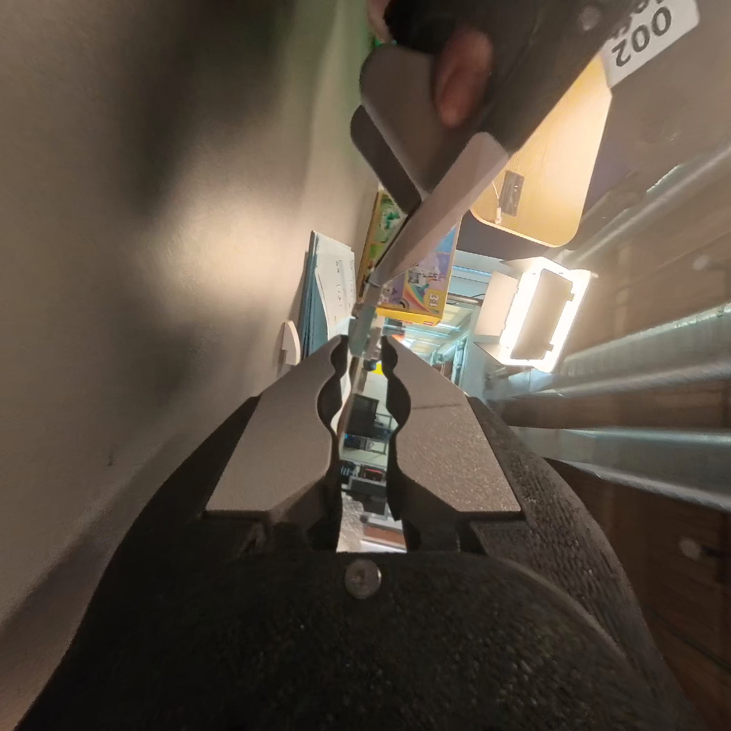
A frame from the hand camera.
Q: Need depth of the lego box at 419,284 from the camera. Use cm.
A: 47.9
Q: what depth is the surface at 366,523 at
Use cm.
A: 461.1
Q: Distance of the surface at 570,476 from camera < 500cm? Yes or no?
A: yes
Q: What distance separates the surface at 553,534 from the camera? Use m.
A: 0.060
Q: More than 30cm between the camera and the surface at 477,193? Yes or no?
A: no
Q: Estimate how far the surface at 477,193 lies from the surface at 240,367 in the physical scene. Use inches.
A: 4.5
